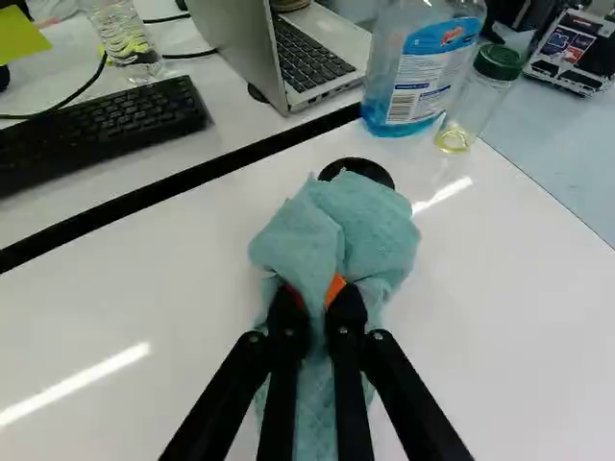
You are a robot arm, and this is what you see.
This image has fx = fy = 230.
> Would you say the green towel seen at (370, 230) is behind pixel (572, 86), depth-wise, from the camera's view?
no
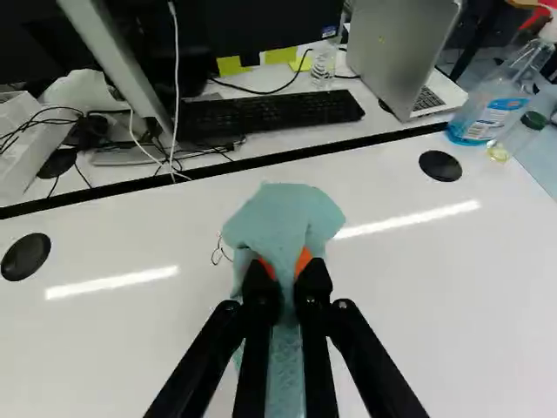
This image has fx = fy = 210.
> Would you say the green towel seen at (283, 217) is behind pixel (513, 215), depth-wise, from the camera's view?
no
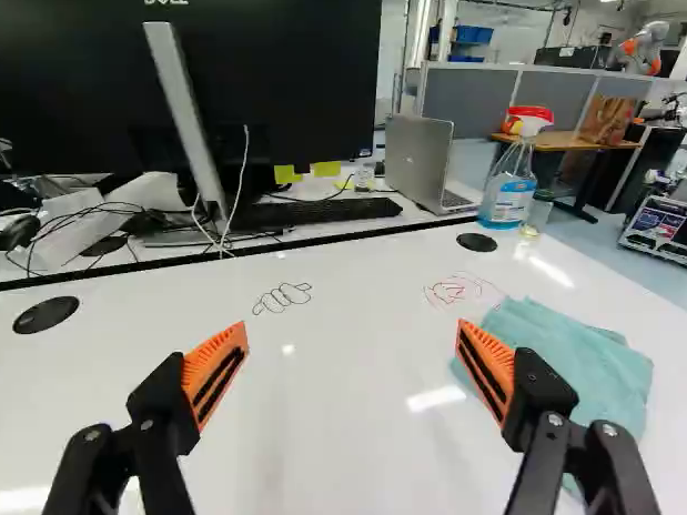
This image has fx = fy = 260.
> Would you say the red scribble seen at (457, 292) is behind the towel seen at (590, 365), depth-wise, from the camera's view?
yes
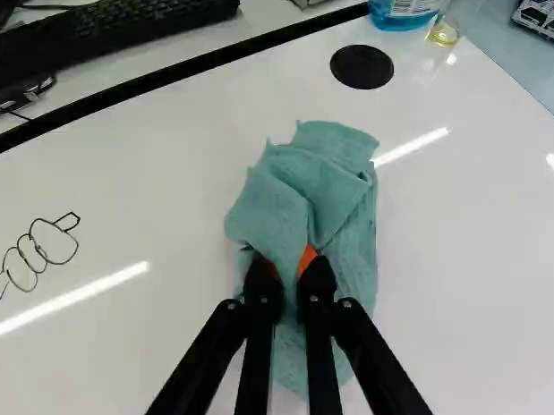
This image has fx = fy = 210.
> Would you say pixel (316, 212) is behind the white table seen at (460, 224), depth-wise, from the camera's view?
no
